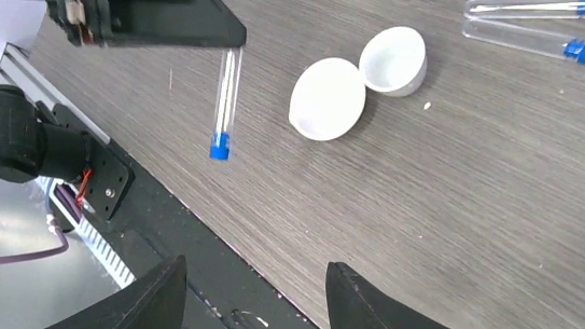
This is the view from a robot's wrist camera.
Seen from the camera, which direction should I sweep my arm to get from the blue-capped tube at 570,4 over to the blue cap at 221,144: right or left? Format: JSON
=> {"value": "left"}
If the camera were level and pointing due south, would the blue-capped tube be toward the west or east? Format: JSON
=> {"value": "west"}
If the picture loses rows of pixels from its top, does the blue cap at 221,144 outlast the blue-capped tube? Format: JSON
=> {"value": "yes"}
